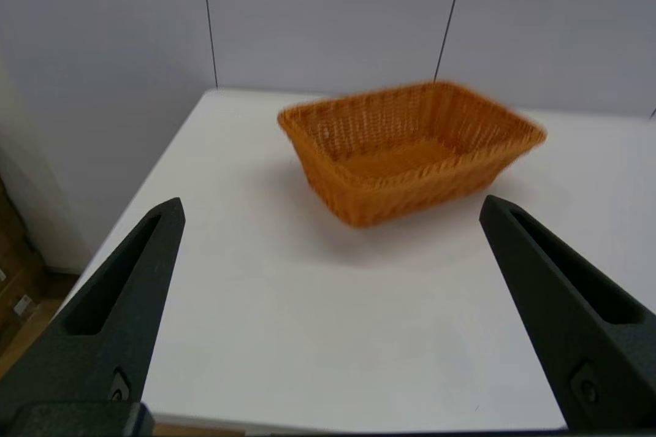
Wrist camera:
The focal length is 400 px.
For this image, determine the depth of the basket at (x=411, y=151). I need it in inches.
around 23.7 inches
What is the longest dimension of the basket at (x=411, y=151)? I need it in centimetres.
around 28.9 centimetres
